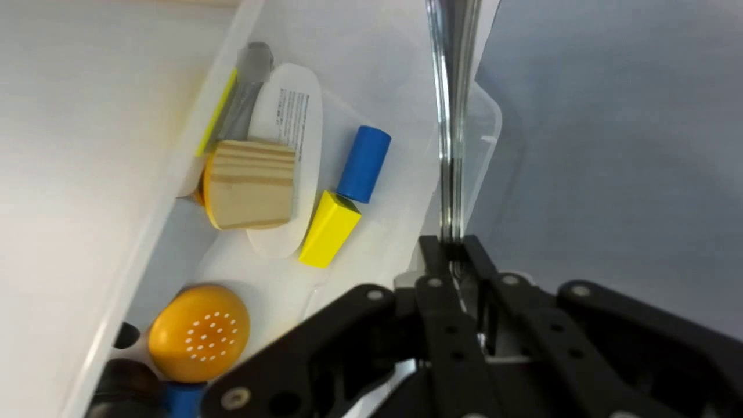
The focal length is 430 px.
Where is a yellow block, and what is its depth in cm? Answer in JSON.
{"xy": [336, 218], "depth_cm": 36.7}
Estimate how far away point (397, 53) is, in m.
0.397
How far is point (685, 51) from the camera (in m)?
0.328
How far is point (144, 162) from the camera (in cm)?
28.8
